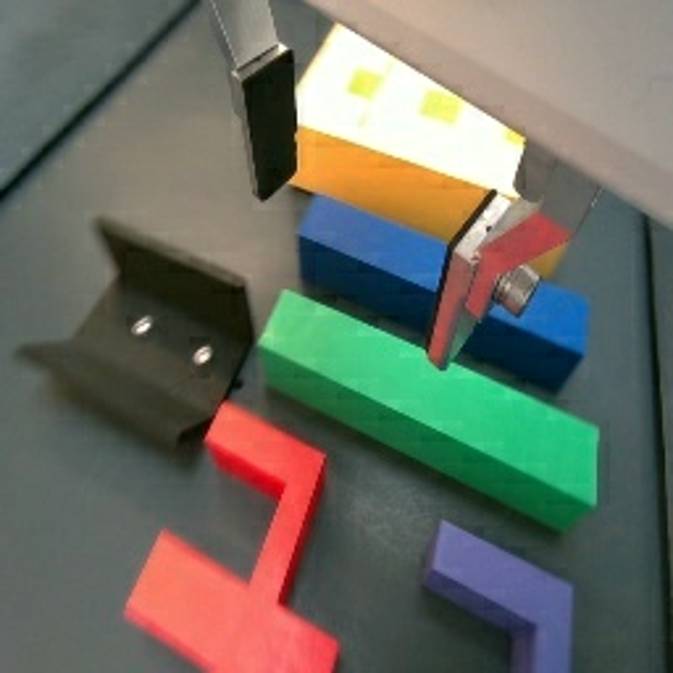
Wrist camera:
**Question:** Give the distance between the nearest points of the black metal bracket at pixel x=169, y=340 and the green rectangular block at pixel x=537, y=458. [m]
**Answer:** 0.018

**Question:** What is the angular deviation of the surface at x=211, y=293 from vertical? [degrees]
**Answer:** 2

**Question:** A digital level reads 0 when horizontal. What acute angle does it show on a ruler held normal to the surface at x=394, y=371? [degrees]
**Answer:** 90

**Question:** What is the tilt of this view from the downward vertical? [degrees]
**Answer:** 35

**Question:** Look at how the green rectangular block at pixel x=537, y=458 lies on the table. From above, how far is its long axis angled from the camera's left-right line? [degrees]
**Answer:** 22

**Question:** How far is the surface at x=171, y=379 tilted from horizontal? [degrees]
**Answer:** 1

